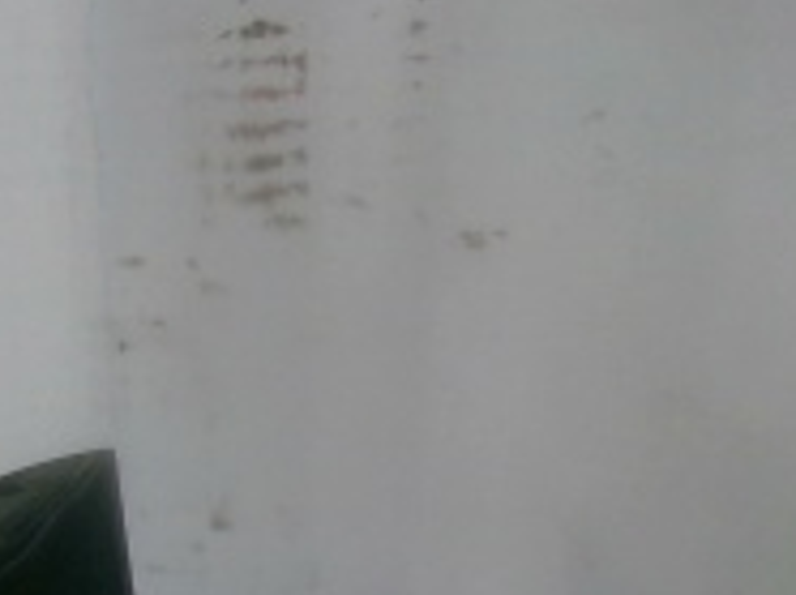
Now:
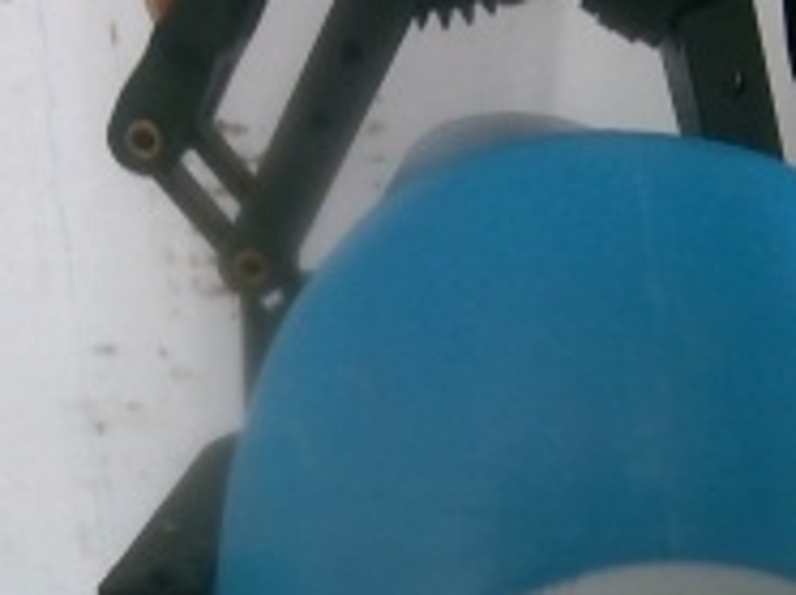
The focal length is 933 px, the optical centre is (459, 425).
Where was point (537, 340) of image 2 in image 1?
out of view
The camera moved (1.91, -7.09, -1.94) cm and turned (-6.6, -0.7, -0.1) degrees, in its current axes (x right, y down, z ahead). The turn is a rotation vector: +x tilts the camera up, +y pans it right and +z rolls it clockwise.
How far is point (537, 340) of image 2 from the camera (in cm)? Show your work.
Match in image 1: out of view, so can't triangulate
Estimated depth ≈ 7.3 cm
